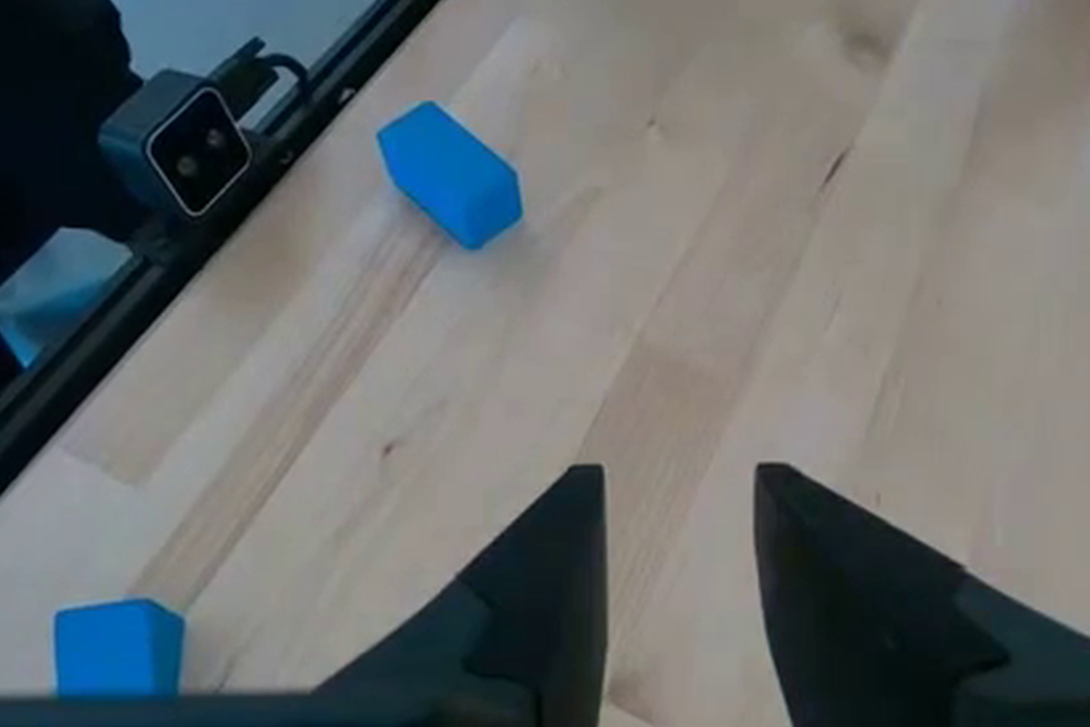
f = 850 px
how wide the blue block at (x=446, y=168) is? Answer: Something like 0.037 m.
